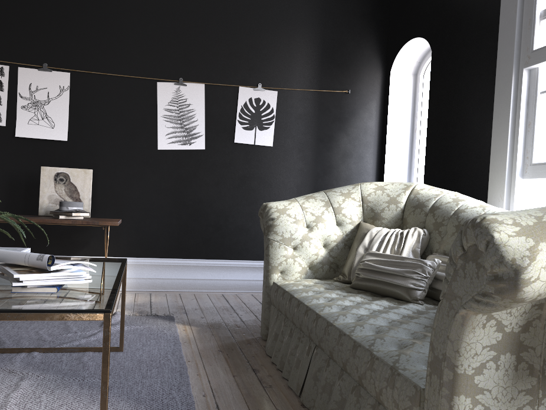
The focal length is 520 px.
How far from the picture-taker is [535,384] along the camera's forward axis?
1401 mm

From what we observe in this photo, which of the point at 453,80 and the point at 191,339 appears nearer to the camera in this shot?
the point at 191,339

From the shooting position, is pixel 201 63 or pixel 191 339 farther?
pixel 201 63

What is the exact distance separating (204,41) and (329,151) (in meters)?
1.70

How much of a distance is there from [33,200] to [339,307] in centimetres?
352

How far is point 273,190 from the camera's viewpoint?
5.45m

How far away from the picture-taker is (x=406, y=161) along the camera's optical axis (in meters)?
5.70

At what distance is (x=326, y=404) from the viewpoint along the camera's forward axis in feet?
7.29

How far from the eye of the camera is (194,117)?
5242 millimetres

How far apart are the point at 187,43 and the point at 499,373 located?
4.58m

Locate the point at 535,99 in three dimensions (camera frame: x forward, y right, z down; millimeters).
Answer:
(3429, 1696, -678)

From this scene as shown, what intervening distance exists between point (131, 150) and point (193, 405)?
3283 mm

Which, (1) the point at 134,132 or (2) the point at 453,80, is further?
(1) the point at 134,132

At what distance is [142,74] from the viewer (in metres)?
5.12

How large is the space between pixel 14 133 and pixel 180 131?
1531 millimetres

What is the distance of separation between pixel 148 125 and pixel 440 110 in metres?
2.73

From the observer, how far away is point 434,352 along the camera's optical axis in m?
1.45

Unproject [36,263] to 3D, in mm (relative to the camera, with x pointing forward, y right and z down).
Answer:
(1932, -883, 220)

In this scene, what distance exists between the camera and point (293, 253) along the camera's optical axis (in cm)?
355

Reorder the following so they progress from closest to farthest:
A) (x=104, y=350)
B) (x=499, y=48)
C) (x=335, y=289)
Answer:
(x=104, y=350), (x=335, y=289), (x=499, y=48)

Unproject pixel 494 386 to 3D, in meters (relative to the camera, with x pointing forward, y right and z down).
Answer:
(1.38, 0.59, 0.48)

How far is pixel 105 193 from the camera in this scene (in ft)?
16.6

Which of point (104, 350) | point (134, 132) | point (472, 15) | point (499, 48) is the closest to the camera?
point (104, 350)
